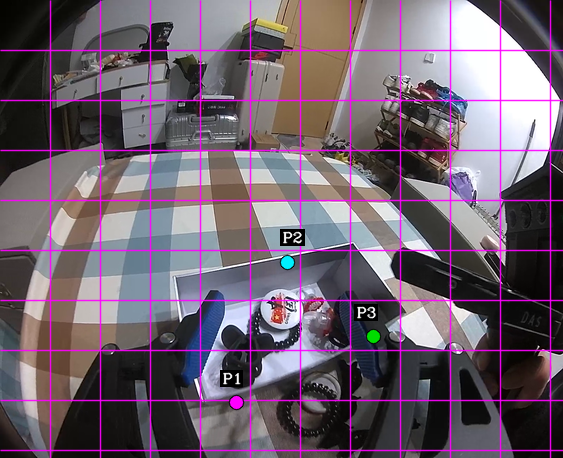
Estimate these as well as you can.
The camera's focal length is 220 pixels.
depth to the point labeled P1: 14.3 centimetres
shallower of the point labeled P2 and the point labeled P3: the point labeled P3
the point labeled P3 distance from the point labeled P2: 13.1 centimetres
